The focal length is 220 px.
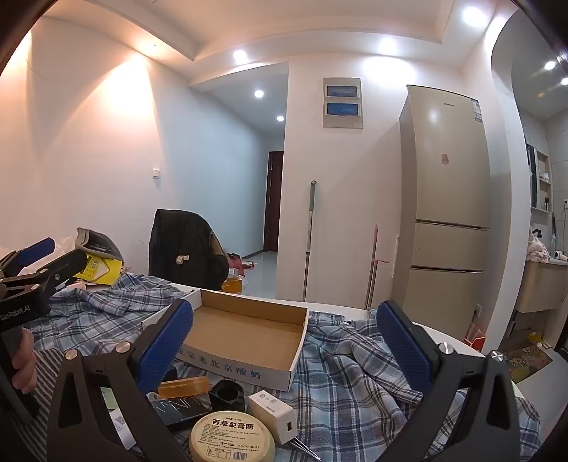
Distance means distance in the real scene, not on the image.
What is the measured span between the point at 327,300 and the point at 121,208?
76.63 inches

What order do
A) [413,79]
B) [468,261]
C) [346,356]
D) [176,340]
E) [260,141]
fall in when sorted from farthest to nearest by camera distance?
1. [260,141]
2. [413,79]
3. [468,261]
4. [346,356]
5. [176,340]

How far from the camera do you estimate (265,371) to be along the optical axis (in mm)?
227

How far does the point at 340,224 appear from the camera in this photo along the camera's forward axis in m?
1.613

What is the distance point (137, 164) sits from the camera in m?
1.633

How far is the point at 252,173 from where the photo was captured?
3.956 m

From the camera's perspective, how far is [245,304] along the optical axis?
425 mm

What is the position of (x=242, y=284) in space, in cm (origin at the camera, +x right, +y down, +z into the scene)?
(-50.7, 59.4, 267.1)

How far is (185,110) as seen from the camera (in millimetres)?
2069

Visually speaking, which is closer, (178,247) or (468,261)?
(468,261)

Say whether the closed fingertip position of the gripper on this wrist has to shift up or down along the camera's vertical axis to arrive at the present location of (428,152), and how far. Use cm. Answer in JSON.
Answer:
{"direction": "up", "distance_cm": 50.2}

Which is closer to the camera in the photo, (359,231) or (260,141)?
(359,231)

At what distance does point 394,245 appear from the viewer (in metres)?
1.487

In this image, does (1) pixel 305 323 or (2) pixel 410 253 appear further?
(2) pixel 410 253

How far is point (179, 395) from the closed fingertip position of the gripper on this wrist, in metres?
0.180

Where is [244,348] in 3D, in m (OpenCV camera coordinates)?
(-0.064, 0.181, 0.322)

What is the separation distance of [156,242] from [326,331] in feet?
4.826

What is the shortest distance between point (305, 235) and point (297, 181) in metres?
0.429

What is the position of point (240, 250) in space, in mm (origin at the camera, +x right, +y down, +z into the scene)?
(-750, 229, 3840)

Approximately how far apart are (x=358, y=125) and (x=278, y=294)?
154.6 centimetres

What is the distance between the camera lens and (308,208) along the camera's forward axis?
1.687m

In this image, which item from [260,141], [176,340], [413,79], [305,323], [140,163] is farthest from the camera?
[260,141]

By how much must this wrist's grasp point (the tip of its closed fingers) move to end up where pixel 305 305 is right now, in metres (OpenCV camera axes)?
(0.055, 0.131, 0.395)

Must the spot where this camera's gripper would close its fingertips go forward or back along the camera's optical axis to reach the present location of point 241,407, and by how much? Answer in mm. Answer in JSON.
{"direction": "forward", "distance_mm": 47}

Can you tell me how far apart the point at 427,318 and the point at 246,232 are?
338.8 cm

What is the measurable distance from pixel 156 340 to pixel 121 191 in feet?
6.713

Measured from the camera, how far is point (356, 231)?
1.578 m
